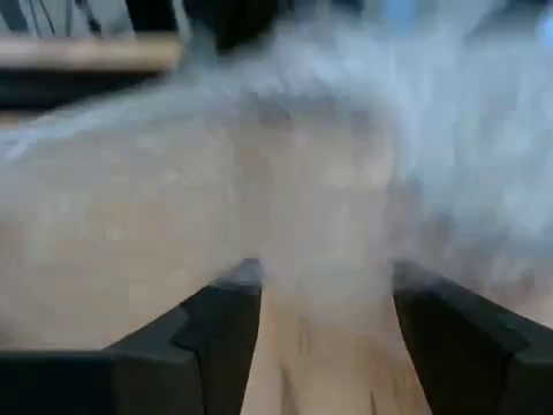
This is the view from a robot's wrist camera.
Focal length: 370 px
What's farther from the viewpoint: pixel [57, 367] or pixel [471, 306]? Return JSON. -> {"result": "pixel [471, 306]"}
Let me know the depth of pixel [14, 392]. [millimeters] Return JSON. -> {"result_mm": 36}
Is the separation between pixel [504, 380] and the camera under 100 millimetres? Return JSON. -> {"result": true}
